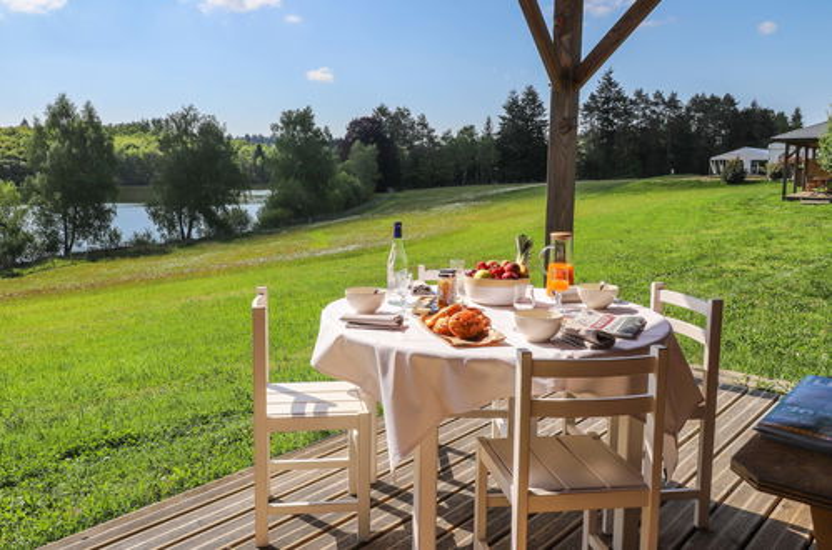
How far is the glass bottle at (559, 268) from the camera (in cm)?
235.5
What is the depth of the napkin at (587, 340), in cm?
175.7
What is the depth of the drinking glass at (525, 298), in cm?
237.5
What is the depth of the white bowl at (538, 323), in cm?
178.8
